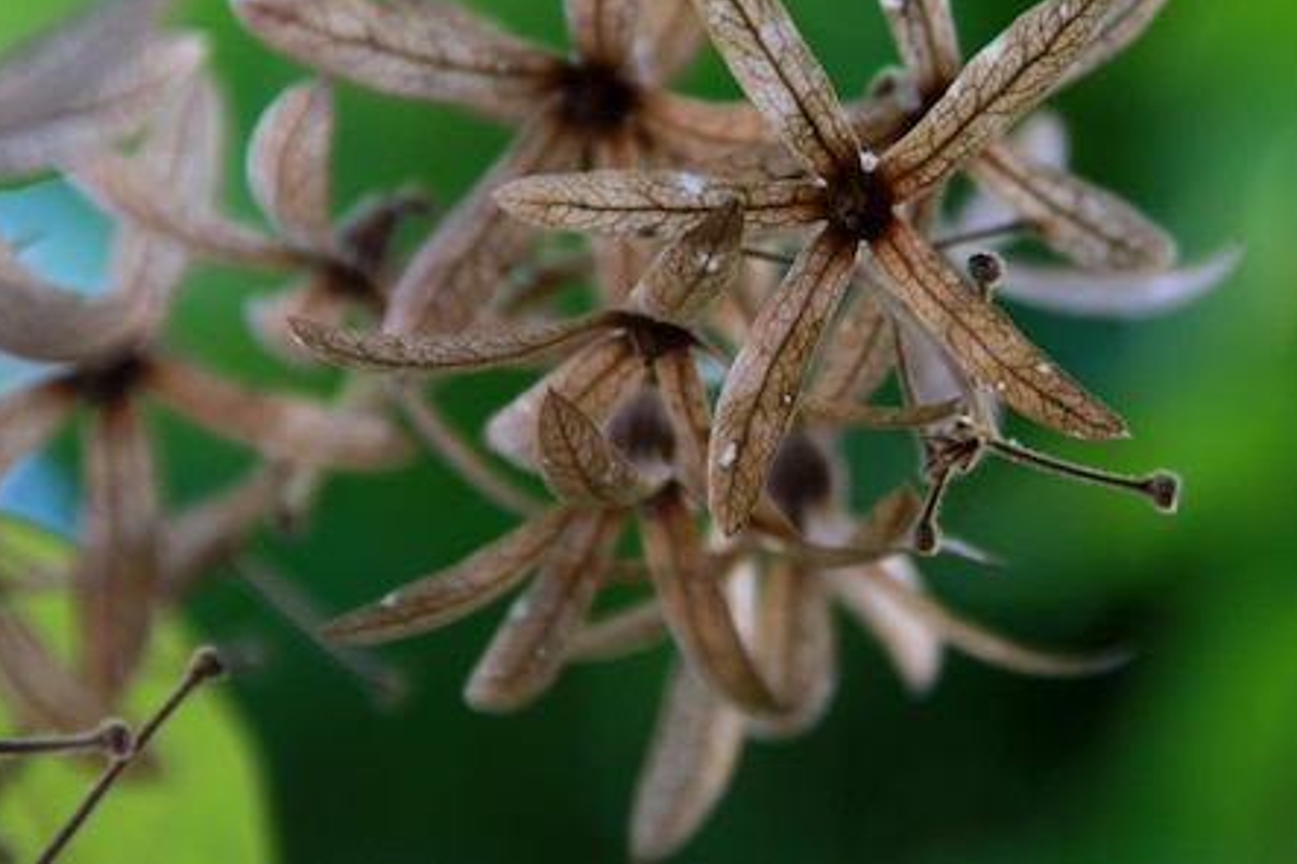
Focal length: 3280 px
The 3D distance between the brown petal at x=402, y=45 and the pointed petal at x=443, y=344 comes to 2.4 cm.
The camera's distance to the star-shaped seed pod at x=841, y=206 comes out to 17.0 cm.
The pointed petal at x=443, y=344 appears at a camera distance of 16.4 cm.
